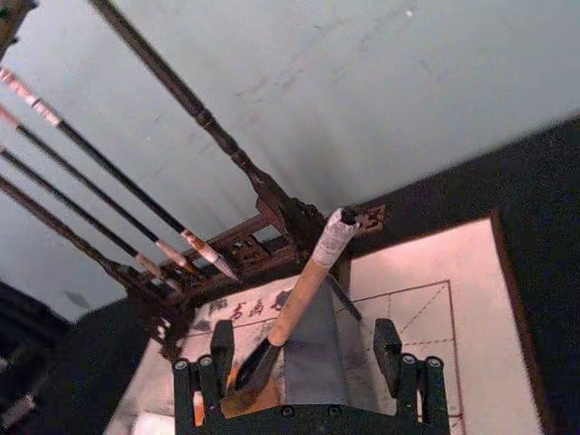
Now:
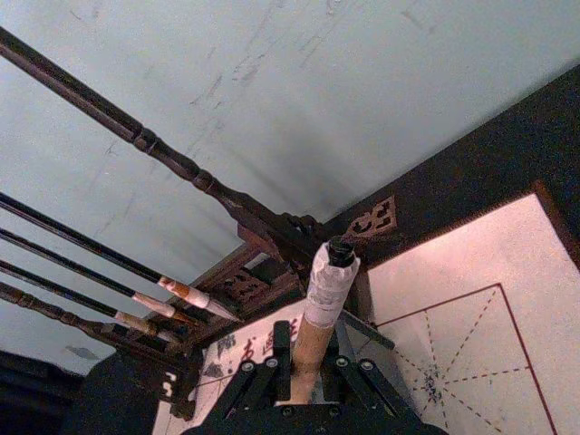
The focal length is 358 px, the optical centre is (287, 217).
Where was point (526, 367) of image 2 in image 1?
[452, 339]
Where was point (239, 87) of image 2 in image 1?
[278, 91]
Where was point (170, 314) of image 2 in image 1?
[183, 263]
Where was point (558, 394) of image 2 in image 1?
[467, 357]
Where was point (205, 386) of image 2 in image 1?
[193, 337]
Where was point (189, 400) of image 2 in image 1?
[177, 346]
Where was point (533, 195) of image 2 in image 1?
[488, 219]
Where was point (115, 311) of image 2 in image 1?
[136, 252]
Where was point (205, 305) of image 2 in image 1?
[213, 261]
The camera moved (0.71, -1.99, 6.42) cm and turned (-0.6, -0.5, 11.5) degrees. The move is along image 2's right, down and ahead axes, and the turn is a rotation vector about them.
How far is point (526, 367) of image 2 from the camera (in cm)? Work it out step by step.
In image 1: (452, 339)
Lens distortion: small
With the camera's turn undone = (452, 339) rotated by (0.6, 0.5, -11.5) degrees = (476, 300)
Disparity in y = 300 - 367 = -67 px
Pixels from centre = 300 - 217 = 83 px
Depth = (focal length * move down - pixels from centre * move ahead) / disparity = (358 * (-1.99) - 83 * 6.42) / (-67) = (-712.42 - 532.86) / (-67) = -1245.28 / (-67) = 18.6 cm
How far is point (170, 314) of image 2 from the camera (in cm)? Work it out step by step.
In image 1: (183, 263)
Lens distortion: small
With the camera's turn undone = (183, 263) rotated by (0.6, 0.5, -11.5) degrees = (197, 279)
Disparity in y = 279 - 314 = -35 px
Pixels from centre = 279 - 217 = 62 px
Depth = (focal length * move down - pixels from centre * move ahead) / disparity = (358 * (-1.99) - 62 * 6.42) / (-35) = (-712.42 - 398.04) / (-35) = -1110.46 / (-35) = 31.7 cm
